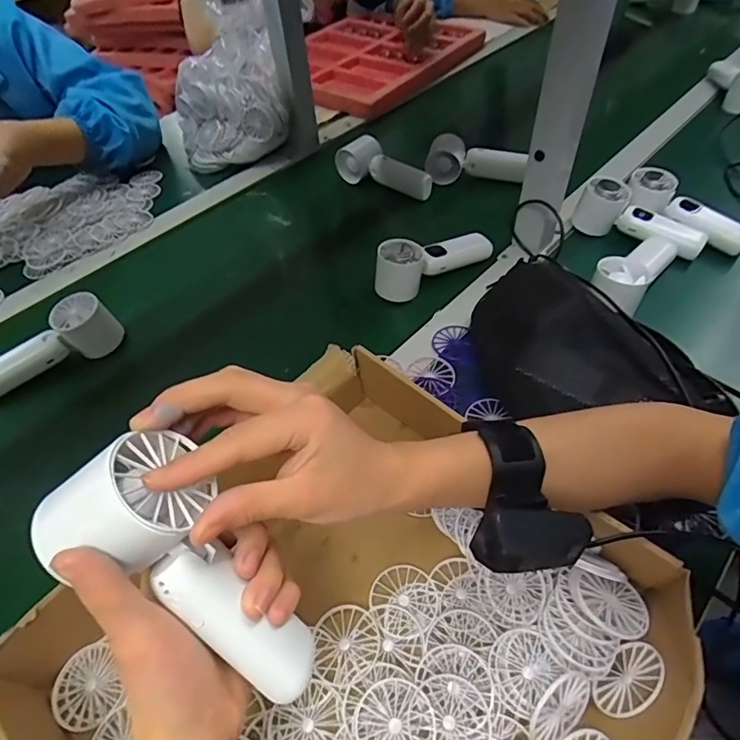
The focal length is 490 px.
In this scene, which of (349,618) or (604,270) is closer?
(349,618)

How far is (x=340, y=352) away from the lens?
0.465 m

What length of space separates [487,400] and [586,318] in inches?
4.57

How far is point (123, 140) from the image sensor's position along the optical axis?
2.466ft

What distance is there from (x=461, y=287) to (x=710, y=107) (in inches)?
26.08

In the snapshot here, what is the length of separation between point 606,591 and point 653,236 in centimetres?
44.5

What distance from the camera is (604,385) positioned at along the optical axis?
42.9 centimetres

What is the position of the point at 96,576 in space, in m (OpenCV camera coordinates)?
(-0.111, 0.084, 0.201)

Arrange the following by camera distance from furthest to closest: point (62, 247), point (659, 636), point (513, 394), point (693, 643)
point (62, 247) > point (513, 394) > point (659, 636) > point (693, 643)

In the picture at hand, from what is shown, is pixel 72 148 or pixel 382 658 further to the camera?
pixel 72 148

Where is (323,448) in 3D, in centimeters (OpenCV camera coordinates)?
(-2.2, 3.8, 24.0)

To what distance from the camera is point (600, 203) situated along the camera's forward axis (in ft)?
2.037

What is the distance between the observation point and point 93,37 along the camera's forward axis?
1.517 meters

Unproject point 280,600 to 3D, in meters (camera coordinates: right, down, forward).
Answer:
(-0.046, 0.119, 0.255)

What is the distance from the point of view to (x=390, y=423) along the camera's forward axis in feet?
1.609

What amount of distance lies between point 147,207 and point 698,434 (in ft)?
2.506

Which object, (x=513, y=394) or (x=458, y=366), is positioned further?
(x=458, y=366)

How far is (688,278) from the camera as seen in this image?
0.592 m

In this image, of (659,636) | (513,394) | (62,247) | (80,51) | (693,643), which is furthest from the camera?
(80,51)

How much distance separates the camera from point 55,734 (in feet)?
1.061

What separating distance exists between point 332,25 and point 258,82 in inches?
19.43

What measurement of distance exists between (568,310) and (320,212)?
58.0cm

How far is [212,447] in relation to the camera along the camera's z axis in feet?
0.728
